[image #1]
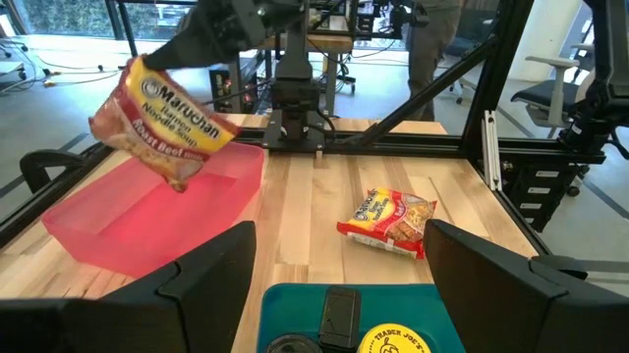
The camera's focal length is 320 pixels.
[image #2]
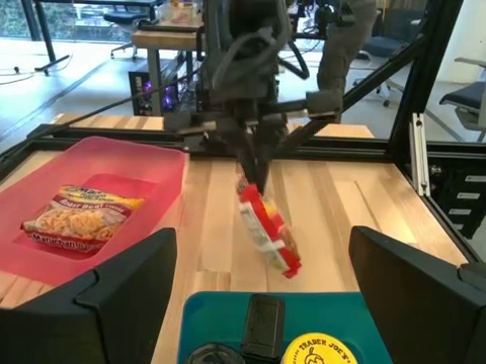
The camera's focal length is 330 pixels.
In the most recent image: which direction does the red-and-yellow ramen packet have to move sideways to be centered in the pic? right
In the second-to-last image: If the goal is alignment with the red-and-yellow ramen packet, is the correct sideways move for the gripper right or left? left
